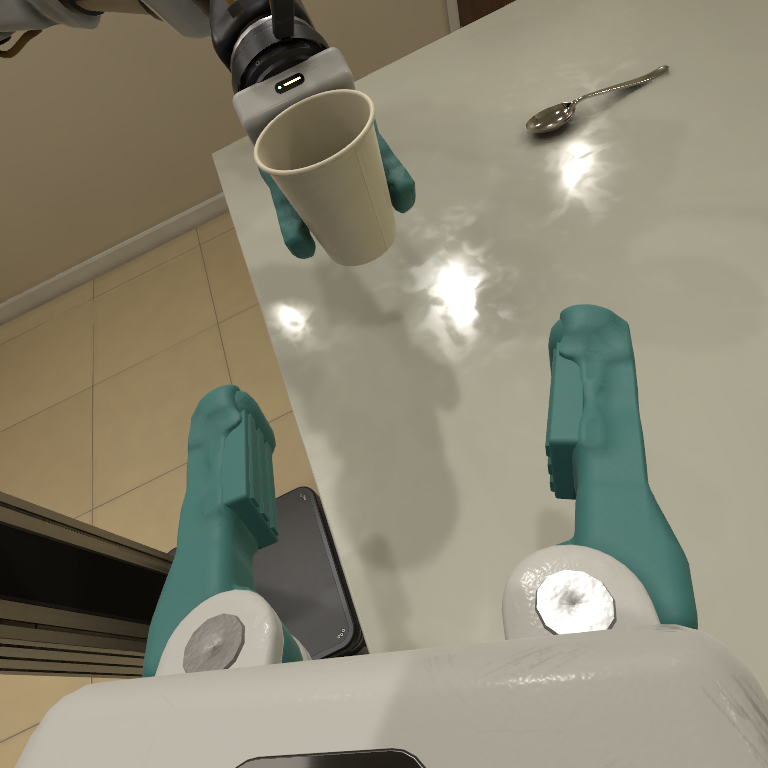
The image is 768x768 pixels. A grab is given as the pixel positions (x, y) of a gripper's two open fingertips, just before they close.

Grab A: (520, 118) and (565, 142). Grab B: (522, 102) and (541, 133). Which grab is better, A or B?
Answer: A

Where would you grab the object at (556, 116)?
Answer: [[561, 97], [598, 119]]

